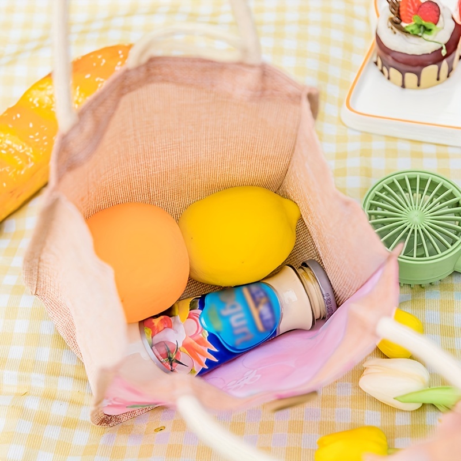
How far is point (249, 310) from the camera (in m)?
0.52
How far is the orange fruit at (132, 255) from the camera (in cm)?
50.4
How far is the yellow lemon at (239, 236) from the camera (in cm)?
53.8
